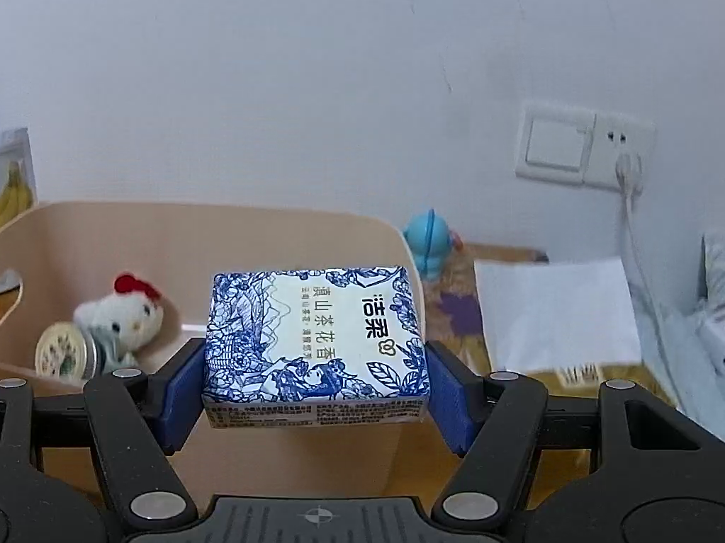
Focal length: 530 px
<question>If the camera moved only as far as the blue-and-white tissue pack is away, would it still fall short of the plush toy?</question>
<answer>yes</answer>
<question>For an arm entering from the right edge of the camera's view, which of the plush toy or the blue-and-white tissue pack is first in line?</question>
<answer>the blue-and-white tissue pack</answer>
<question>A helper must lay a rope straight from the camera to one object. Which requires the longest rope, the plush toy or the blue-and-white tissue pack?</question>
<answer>the plush toy</answer>
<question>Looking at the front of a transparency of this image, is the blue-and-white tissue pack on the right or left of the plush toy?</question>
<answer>right</answer>
